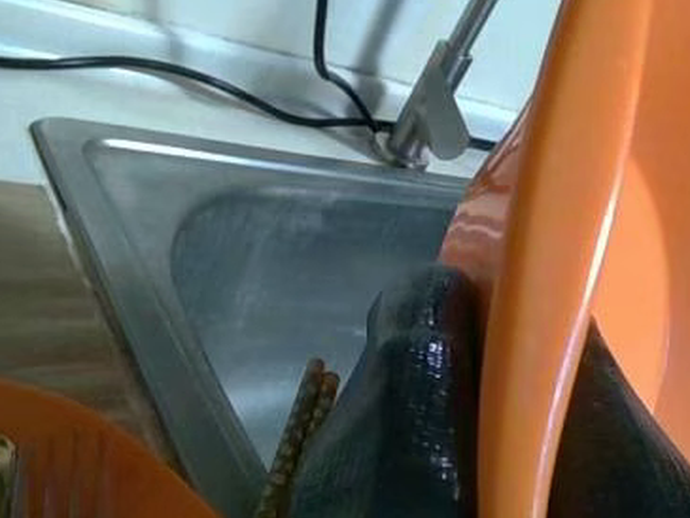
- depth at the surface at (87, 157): 38.0 centimeters
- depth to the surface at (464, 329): 7.1 centimeters
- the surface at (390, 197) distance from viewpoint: 51.0 centimeters
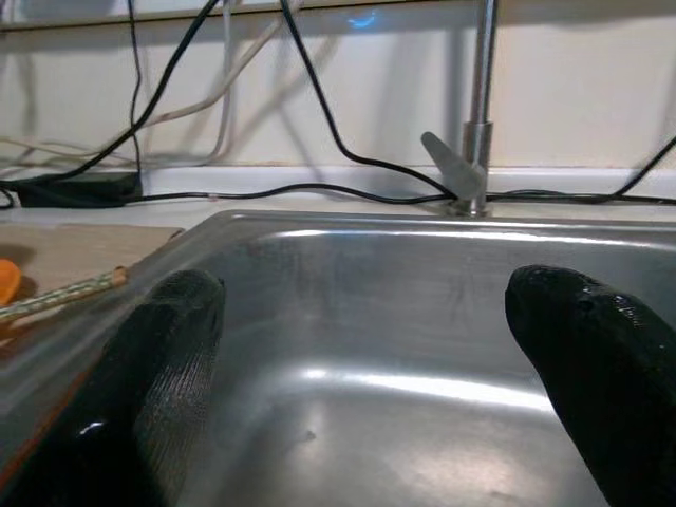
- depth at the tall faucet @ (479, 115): 38.1 centimeters
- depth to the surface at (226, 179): 51.9 centimeters
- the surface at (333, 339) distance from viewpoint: 43.4 centimeters
